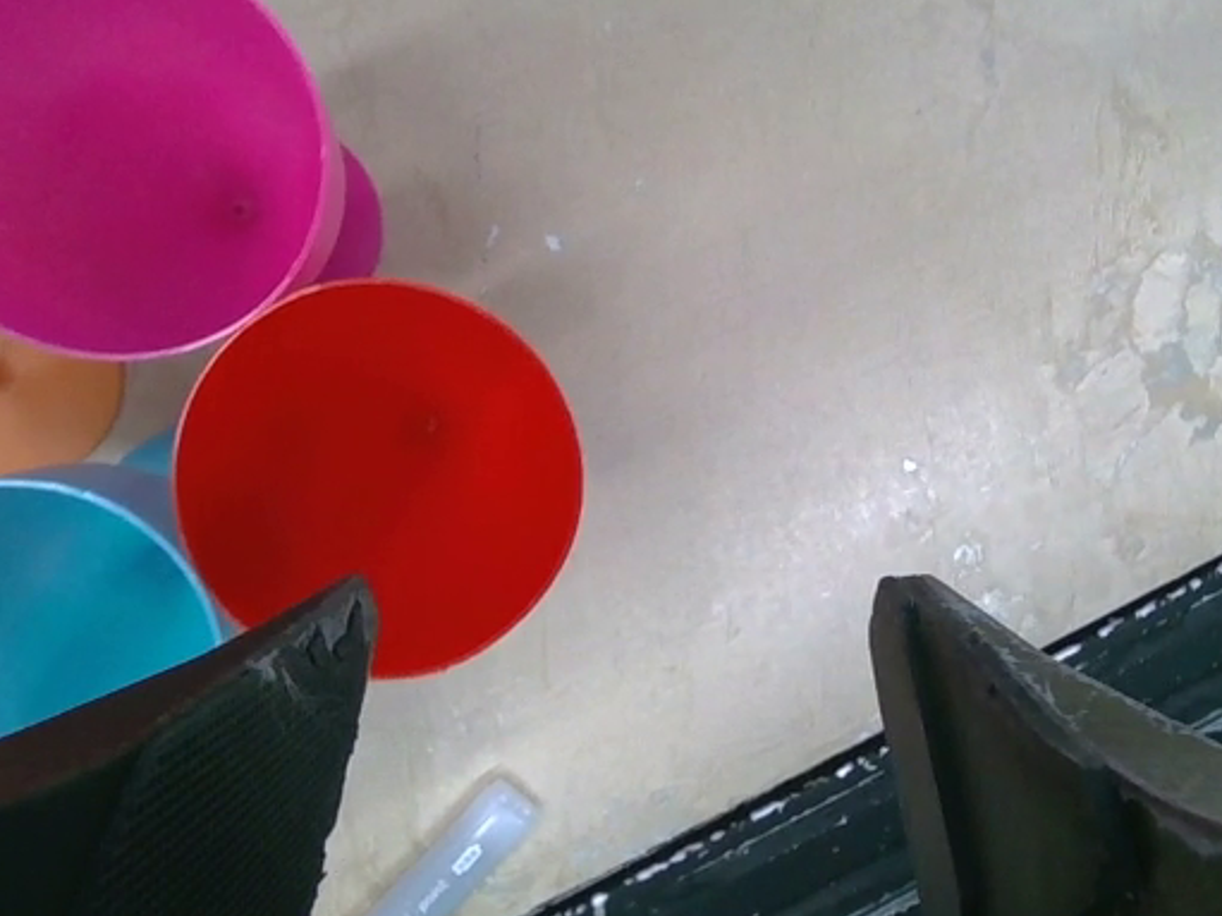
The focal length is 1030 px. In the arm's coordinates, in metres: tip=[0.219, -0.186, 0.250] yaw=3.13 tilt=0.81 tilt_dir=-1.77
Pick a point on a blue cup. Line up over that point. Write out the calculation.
Blue cup: pixel (3, 596)
Where the gripper would land: (592, 524)
Error right in the image ≈ -0.143 m
Error up in the image ≈ -0.026 m
Image right, in the arm's axes = (cos(yaw), sin(yaw)) = (cos(3.13), sin(3.13)) = (-1.000, 0.012)
Image up, in the arm's axes = (-sin(yaw), cos(yaw)) = (-0.012, -1.000)
Move = error right * image right + error up * image up = -0.143 * (-1.000, 0.012) + (-0.026) * (-0.012, -1.000) = (0.143, 0.024) m
New position = tip + move = (0.219, -0.186) + (0.143, 0.024) = (0.362, -0.162) m
Length of the move = sqrt(0.143^2 + 0.024^2) = 0.145 m
Lined up before moving (within 0.02 m)? 0.145 >= 0.02, so no
